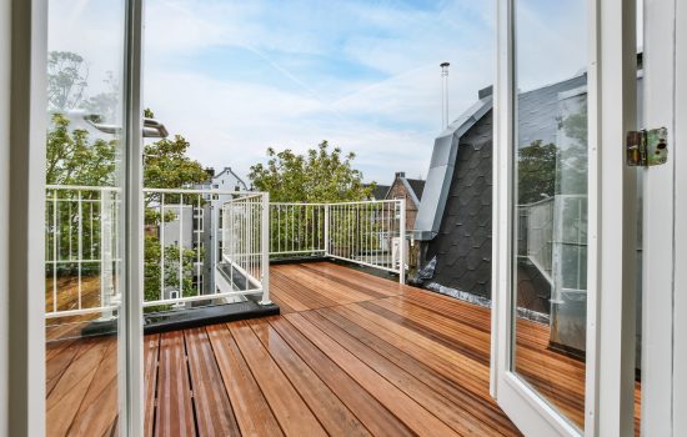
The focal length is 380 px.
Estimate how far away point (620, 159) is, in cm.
134.0
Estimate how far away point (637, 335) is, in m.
1.348
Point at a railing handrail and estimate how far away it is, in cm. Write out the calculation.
Position in the image: (200, 191)
Edge pixels: (143, 189), (259, 192)
Size in the image = sqrt((259 - 143)^2 + (192 - 189)^2) = 116 px
Real size: about 89.0 cm
Depth = focal length * real size / size in the image = 380 * 89.0 / 116 = 291.6 cm
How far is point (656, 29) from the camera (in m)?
1.333
